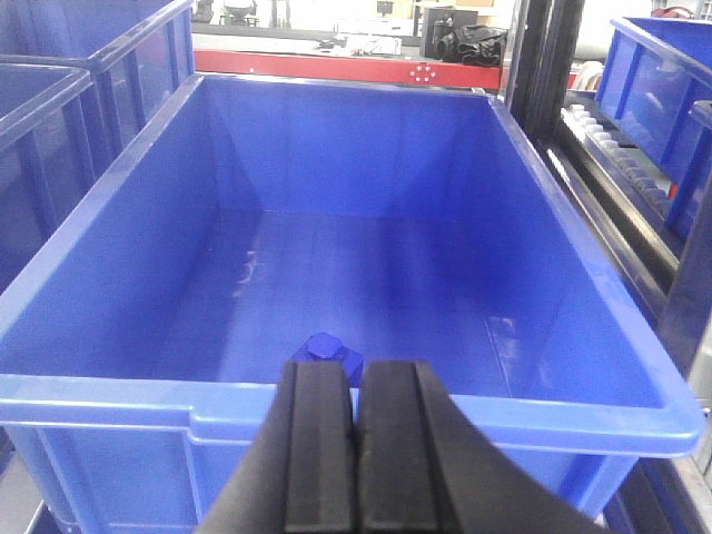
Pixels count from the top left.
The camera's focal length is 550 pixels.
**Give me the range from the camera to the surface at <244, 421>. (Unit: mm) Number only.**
242

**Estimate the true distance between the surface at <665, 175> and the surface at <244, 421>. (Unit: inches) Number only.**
29.8

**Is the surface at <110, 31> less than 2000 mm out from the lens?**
Yes

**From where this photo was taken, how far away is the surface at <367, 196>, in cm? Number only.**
68.8

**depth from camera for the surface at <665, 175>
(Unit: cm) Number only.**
79.1

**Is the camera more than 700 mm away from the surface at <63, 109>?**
No

